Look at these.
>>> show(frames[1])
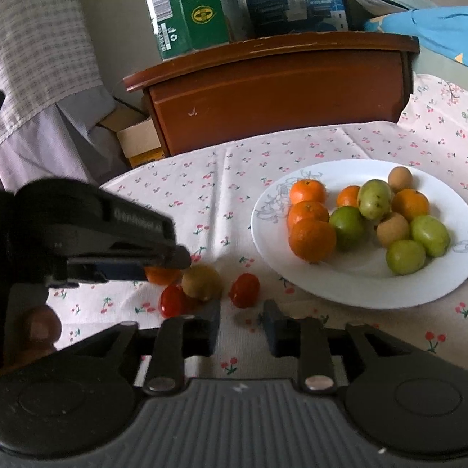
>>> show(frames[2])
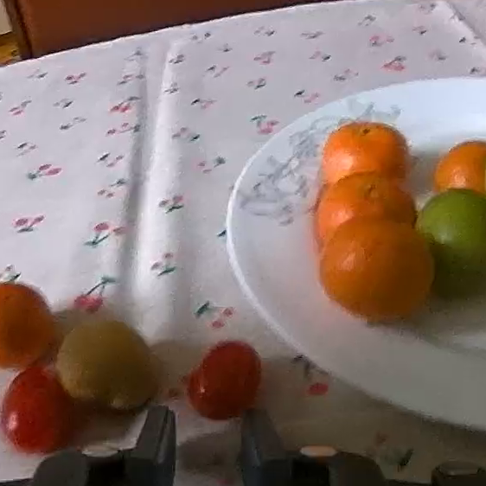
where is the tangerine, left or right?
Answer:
left
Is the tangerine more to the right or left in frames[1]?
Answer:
right
